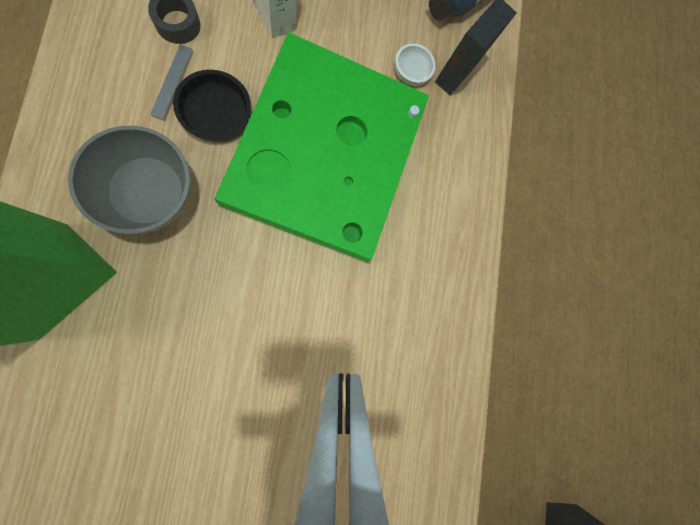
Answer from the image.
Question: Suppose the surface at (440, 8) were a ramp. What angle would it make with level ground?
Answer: 90 degrees

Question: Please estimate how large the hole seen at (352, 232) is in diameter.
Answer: 2cm

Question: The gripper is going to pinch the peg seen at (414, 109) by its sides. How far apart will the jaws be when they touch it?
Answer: 1cm

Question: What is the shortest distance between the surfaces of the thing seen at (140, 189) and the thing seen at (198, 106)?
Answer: 3cm

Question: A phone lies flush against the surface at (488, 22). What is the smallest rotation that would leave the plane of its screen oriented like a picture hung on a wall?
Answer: 90 degrees

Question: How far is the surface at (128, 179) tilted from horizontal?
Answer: 0 degrees

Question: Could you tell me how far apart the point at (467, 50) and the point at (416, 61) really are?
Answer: 8cm

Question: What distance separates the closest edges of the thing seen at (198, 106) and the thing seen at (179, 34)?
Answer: 4cm

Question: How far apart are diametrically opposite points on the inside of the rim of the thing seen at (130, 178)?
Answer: 10cm

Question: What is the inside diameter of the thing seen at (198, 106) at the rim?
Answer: 7cm

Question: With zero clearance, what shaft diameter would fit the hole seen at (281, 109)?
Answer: 2cm

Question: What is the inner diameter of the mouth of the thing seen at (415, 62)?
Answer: 4cm

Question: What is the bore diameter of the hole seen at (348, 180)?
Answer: 1cm

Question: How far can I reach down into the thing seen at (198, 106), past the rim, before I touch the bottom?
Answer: 1cm

